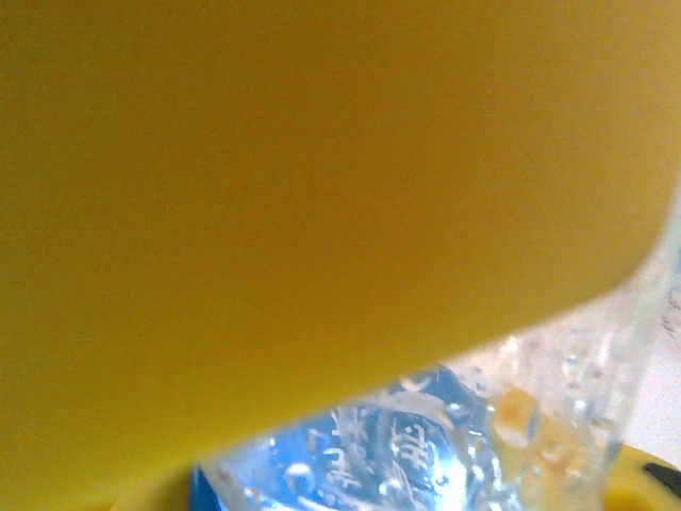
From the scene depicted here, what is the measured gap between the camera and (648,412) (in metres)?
0.246
